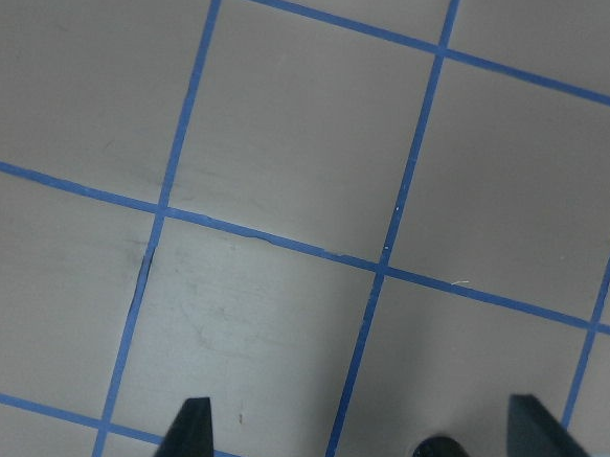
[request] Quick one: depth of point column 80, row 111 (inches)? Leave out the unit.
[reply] 20
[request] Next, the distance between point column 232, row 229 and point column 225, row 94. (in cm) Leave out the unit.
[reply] 14
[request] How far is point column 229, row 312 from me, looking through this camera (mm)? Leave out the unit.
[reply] 518
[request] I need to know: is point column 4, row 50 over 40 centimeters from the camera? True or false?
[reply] True.
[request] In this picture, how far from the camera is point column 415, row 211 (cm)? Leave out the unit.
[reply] 51
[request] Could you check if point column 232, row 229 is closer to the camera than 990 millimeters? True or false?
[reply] True.
